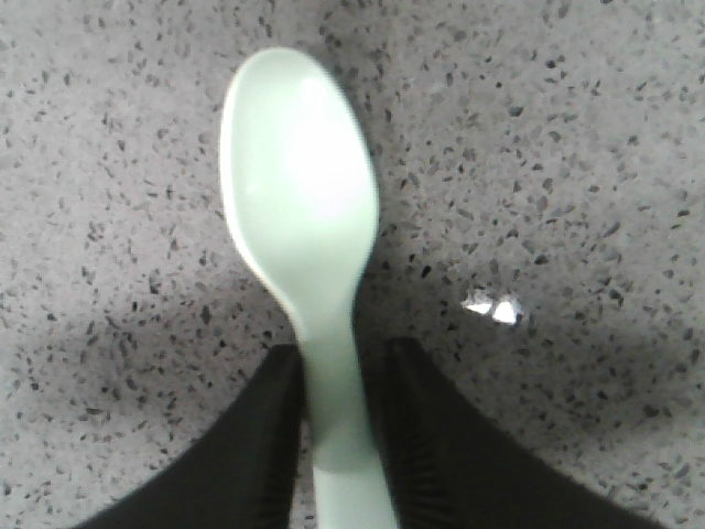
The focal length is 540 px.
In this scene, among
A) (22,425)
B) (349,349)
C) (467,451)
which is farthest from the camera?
(22,425)

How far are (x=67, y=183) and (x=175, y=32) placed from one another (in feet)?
0.150

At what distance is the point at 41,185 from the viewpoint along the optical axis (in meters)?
0.137

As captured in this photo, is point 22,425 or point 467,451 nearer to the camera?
point 467,451

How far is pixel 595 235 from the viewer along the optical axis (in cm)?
13.1

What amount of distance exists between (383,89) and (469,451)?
0.281 ft

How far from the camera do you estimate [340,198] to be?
119mm

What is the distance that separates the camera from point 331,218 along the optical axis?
0.119m

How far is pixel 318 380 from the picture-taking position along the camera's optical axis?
0.383 feet

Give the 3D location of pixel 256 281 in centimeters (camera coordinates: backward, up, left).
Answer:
(-13.5, -1.0, 2.1)

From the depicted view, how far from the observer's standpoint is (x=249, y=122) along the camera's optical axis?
118mm

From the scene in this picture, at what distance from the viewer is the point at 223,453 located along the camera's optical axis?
7.5cm

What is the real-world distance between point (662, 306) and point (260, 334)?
0.097 m

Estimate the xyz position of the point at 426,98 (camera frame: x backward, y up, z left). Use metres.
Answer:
(-0.131, 0.034, -0.021)

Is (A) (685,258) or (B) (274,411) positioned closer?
(B) (274,411)

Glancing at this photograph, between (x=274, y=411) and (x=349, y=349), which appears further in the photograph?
(x=349, y=349)

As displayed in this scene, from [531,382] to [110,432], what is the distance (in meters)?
0.106

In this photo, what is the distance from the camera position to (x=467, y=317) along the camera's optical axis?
0.134m

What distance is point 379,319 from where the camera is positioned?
0.135 meters

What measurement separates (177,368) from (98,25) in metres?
0.086

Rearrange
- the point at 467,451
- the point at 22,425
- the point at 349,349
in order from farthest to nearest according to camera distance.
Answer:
the point at 22,425 → the point at 349,349 → the point at 467,451

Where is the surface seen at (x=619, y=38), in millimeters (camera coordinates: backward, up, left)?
(-128, 47, -65)
